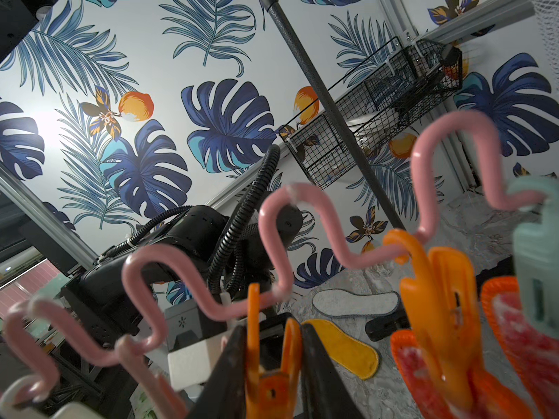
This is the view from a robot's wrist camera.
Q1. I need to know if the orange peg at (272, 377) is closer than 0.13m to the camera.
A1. Yes.

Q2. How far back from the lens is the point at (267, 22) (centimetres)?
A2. 54.4cm.

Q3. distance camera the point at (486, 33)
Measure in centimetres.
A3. 42.0cm.

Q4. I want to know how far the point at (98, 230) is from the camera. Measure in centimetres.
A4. 67.2cm.

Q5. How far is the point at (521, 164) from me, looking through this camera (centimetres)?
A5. 53.0cm.

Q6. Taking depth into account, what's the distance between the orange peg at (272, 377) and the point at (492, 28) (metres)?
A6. 0.604m.

